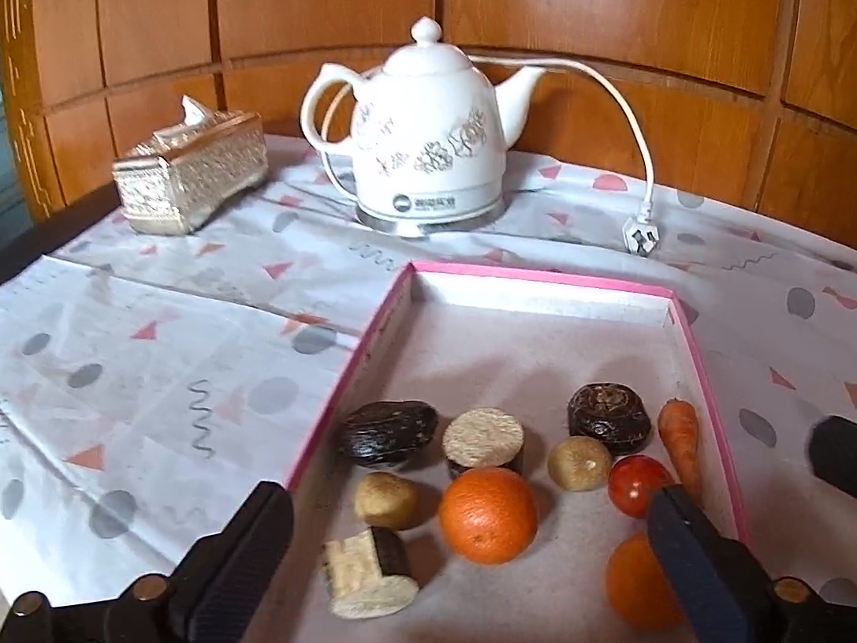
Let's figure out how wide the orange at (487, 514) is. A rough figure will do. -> ~0.04m.
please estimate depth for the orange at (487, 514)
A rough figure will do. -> ~0.17m.
